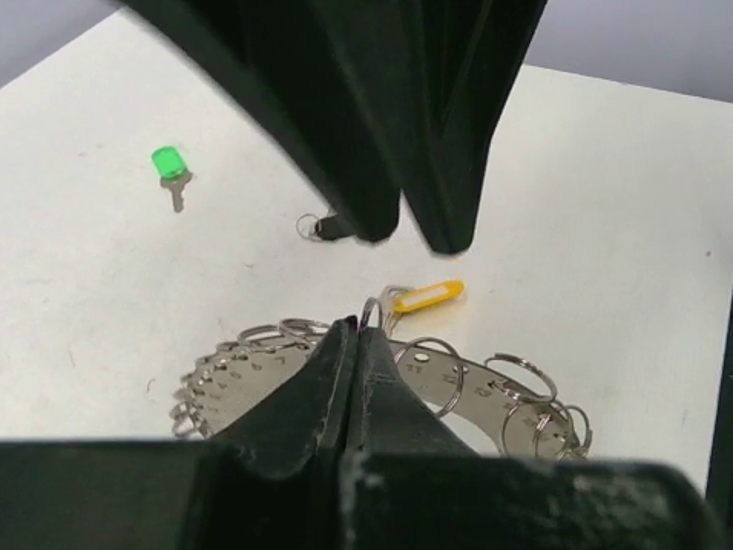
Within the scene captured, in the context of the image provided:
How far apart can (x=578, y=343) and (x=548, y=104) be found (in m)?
0.256

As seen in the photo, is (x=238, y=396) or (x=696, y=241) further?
(x=696, y=241)

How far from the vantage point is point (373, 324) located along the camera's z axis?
39.5 centimetres

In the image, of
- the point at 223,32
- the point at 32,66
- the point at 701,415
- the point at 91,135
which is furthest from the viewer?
the point at 32,66

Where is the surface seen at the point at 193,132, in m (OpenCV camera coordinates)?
(-0.157, -0.130, 0.549)

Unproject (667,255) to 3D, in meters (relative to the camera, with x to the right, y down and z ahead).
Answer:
(0.210, -0.014, 0.413)

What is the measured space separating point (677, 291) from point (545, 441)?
0.147 m

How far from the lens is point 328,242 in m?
0.446

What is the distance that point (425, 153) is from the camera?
0.375 ft

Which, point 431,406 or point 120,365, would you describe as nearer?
point 431,406

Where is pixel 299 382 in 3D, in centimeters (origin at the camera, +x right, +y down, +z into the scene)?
(-1.1, 1.8, 10.3)

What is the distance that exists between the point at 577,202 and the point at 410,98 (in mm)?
381

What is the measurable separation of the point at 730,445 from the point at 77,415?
379mm

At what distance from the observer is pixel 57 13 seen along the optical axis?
0.668 meters

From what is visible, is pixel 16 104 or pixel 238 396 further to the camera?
pixel 16 104

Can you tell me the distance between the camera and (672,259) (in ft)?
1.348

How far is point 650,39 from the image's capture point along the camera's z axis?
558 mm

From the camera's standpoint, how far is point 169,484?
1.30 inches

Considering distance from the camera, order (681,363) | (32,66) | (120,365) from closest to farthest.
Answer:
1. (681,363)
2. (120,365)
3. (32,66)

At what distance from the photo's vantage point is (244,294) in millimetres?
420

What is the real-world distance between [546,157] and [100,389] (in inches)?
14.66

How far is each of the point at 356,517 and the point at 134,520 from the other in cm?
1.2

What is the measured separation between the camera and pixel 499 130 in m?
0.517
